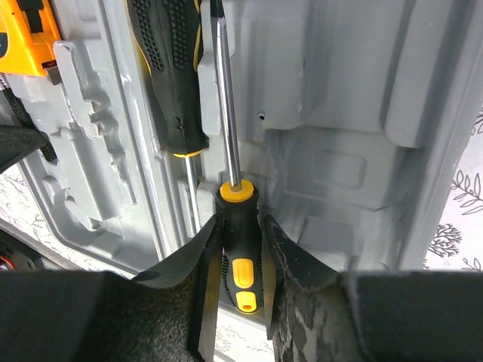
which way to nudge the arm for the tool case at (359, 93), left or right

Right.

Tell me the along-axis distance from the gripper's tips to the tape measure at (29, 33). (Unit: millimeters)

About 62 mm.

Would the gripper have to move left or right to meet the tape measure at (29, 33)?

Left.

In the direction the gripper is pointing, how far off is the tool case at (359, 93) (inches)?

About 0.2 in.

